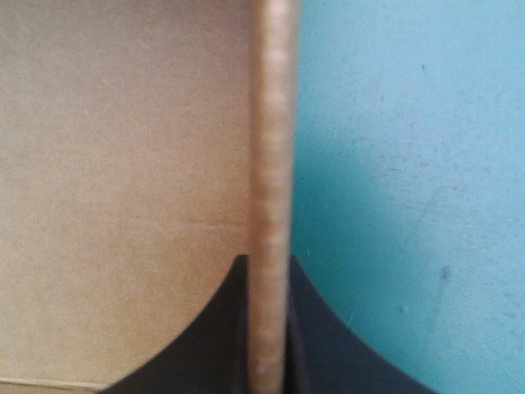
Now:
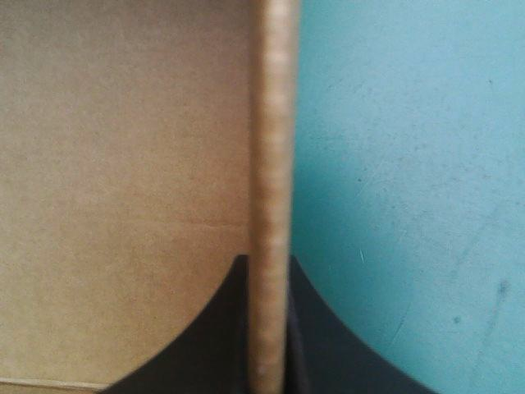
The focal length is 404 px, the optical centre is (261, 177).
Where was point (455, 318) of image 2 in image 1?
[401, 307]
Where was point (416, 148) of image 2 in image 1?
[354, 142]
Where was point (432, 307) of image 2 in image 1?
[378, 297]
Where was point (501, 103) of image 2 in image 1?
[433, 90]
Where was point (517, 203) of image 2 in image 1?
[453, 188]
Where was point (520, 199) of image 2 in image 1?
[456, 185]
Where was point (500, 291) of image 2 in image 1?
[443, 278]
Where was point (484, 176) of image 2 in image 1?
[420, 164]
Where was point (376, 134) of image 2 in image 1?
[316, 131]
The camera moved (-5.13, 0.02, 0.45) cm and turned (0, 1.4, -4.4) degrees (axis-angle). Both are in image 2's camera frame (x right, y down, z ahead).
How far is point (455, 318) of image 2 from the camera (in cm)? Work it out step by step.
Same point in image 1: (401, 307)
Lens distortion: small
With the camera's turn undone = (401, 307) rotated by (0, -1.4, 4.4) degrees = (380, 316)
Shift in x = 380 - 455 = -75 px
Pixels from centre = 380 - 261 = 119 px
Depth = (focal length · move right - pixels from centre · move ahead) / shift = (404 · (-5.13) - 119 · 0.45) / (-75) = (-2072.52 - 53.55) / (-75) = -2126.07 / (-75) = 28.3 cm
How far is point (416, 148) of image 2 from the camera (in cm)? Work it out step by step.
Same point in image 1: (354, 142)
Lens distortion: small
With the camera's turn undone = (354, 142) rotated by (0, -1.4, 4.4) degrees = (346, 149)
Shift in x = 346 - 416 = -70 px
Pixels from centre = 346 - 261 = 85 px
Depth = (focal length · move right - pixels from centre · move ahead) / shift = (404 · (-5.13) - 85 · 0.45) / (-70) = (-2072.52 - 38.25) / (-70) = -2110.77 / (-70) = 30.2 cm
